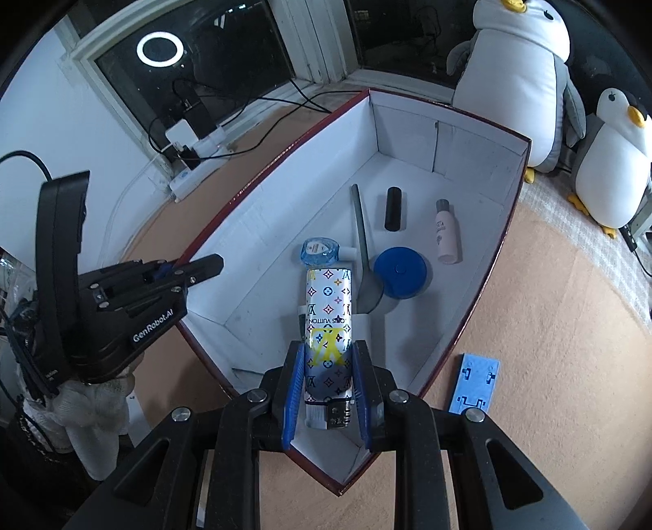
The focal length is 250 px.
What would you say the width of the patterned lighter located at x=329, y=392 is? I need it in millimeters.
21
